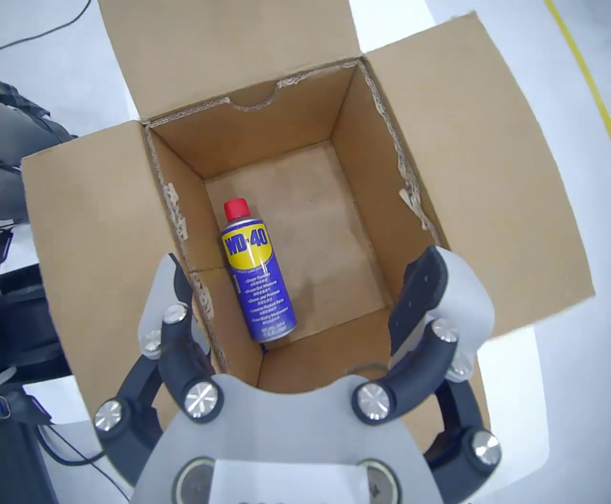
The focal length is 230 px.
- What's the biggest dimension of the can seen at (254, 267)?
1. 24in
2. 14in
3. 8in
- 3.
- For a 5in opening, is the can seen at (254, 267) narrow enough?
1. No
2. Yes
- 2.
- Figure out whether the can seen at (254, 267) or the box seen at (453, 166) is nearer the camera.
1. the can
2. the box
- 2.
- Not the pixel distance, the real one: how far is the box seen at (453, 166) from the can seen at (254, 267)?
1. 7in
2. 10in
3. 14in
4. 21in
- 2.
